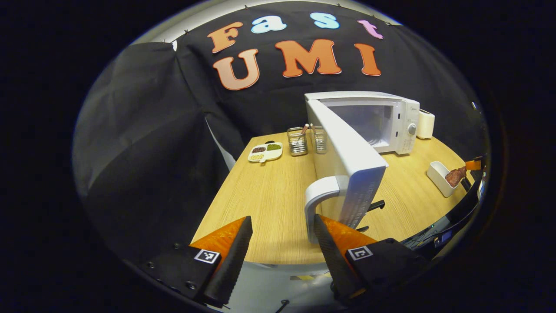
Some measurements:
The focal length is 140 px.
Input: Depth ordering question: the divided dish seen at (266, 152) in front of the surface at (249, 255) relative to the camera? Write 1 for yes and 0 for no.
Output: 0
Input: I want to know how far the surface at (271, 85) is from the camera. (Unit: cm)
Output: Maybe 75.6 centimeters.
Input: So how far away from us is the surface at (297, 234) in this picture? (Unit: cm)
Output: Around 26.7 centimeters.
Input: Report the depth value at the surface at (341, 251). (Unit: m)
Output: The surface at (341, 251) sits about 0.068 meters away.
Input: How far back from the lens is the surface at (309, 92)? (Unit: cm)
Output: I'd estimate 75.7 centimeters.
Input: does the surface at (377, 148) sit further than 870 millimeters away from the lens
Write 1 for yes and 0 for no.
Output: 0
